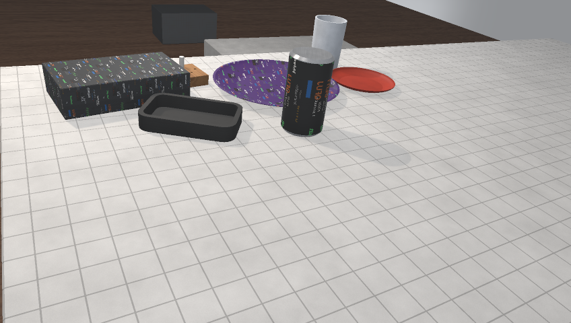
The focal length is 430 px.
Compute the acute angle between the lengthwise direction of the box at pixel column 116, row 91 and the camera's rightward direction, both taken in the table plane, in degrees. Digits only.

37

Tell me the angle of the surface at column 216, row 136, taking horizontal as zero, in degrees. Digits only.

90

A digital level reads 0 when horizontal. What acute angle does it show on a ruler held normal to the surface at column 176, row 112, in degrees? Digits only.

89

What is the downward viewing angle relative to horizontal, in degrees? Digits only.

31

